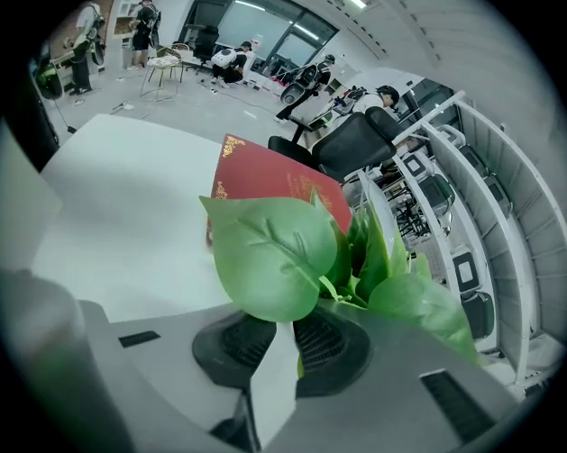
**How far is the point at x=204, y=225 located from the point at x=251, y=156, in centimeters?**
12.4

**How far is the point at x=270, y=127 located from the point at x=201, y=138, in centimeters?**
233.4

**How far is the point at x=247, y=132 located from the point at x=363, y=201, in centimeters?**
189.7

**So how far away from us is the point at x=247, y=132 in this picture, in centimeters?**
164.7

